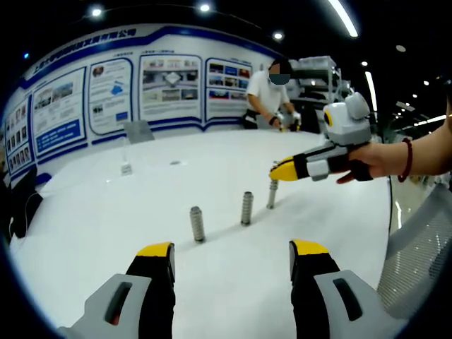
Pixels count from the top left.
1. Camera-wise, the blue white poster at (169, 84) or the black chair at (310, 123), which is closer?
blue white poster
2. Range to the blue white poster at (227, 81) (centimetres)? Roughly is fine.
220
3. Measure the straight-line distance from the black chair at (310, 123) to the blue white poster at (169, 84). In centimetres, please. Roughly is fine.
222
